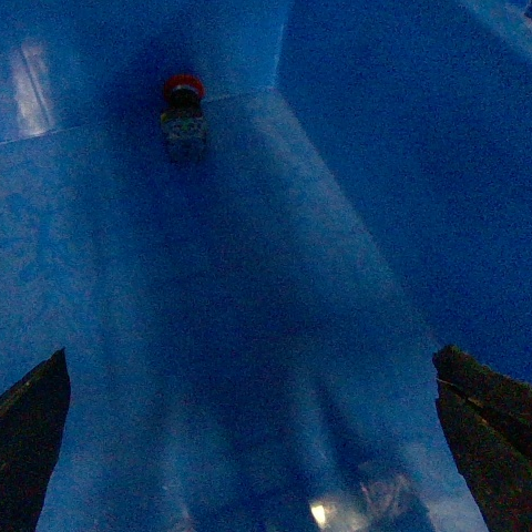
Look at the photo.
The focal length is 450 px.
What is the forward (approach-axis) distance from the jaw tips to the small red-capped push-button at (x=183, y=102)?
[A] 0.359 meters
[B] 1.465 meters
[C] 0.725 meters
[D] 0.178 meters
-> [A] 0.359 meters
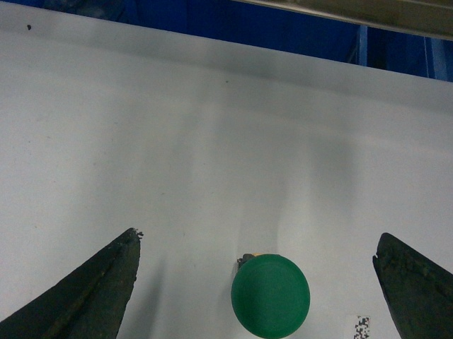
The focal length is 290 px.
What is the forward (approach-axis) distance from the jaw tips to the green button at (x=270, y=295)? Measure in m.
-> 0.012 meters.
